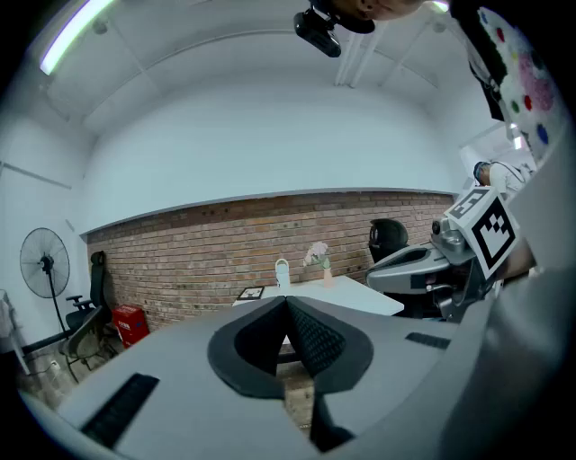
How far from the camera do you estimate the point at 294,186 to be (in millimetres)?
919

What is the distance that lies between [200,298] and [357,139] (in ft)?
6.210

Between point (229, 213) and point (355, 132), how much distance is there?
1.290 metres

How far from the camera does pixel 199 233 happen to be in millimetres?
986

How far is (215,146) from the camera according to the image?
90.3 cm

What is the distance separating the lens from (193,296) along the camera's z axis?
3.055ft

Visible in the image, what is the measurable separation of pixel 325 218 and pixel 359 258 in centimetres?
44.7

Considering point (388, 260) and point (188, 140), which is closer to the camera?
point (388, 260)

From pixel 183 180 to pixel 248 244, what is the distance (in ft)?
2.396

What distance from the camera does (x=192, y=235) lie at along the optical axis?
0.979m

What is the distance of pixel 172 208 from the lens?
0.889m

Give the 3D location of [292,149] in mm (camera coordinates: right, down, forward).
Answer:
(53, -603, 933)

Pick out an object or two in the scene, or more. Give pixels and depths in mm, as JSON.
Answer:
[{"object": "table", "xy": [346, 292], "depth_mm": 698}]

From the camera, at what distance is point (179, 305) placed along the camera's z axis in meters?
0.912

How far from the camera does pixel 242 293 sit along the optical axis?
2.783 ft

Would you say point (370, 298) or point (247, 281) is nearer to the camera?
point (370, 298)

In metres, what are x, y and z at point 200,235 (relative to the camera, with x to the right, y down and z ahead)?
(-0.685, 0.050, 0.985)

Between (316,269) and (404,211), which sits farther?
(404,211)
